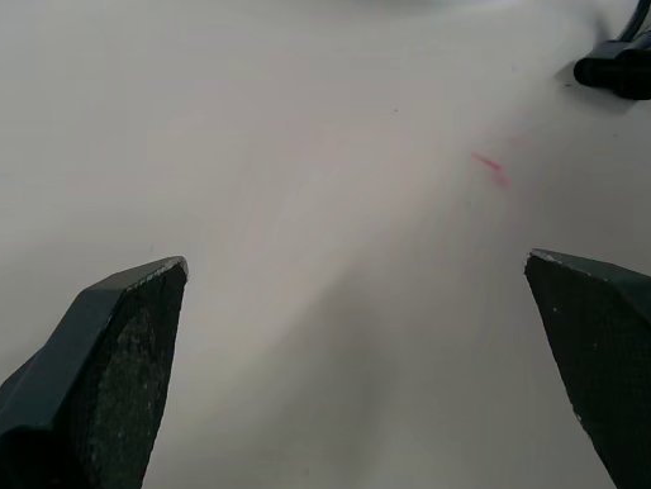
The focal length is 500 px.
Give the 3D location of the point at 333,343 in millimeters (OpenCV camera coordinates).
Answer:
(2, 30, 153)

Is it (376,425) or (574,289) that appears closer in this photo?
(574,289)

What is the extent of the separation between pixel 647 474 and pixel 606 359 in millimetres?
16

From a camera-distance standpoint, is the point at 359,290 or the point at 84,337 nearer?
the point at 84,337

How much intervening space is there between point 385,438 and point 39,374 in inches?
3.95

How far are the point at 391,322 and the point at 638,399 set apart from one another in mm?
90

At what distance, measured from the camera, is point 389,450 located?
5.31 inches

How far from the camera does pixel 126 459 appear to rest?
6.9 centimetres

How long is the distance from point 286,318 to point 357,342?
0.023m

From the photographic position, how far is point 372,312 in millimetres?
161

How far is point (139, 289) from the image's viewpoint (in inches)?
3.02

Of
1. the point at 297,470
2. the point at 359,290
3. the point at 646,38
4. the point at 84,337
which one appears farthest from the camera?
the point at 646,38

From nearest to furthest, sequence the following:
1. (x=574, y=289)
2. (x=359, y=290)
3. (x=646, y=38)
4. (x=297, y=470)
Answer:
(x=574, y=289) < (x=297, y=470) < (x=359, y=290) < (x=646, y=38)

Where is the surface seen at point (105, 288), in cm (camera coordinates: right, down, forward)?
(-3.3, 0.7, 7.4)

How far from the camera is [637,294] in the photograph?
74 millimetres

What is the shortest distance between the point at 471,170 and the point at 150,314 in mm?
163

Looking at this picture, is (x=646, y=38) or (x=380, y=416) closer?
(x=380, y=416)

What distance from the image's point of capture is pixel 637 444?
7.2cm

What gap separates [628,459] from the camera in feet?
0.244

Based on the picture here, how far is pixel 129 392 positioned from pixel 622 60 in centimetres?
27.1

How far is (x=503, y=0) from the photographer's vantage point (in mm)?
316

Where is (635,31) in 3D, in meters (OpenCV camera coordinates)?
(0.180, -0.124, 0.283)

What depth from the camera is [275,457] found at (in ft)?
0.419
